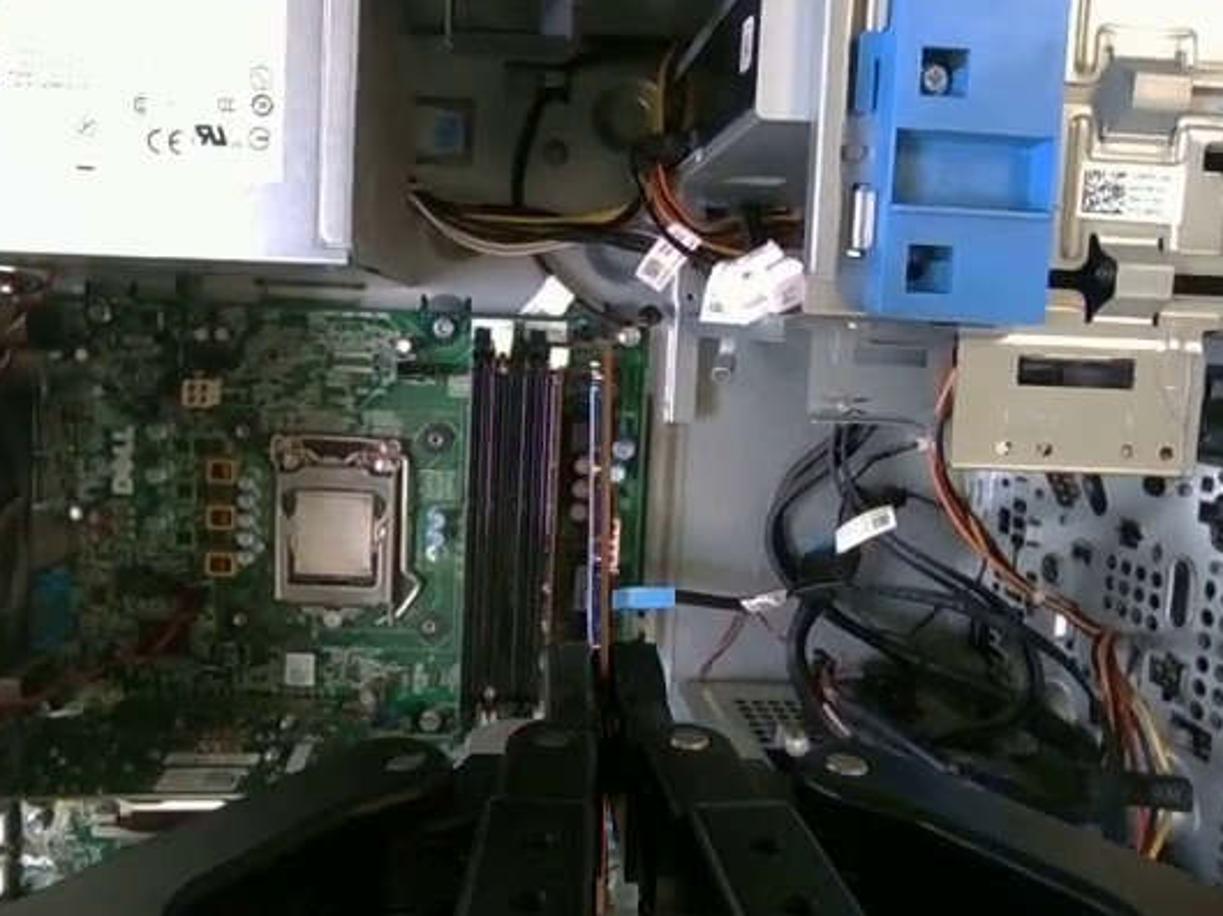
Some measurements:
[INFO] camera range to the processor socket at (338, 484): 35.3 cm.
[INFO] the processor socket at (338, 484) physical width: 5.0 cm.
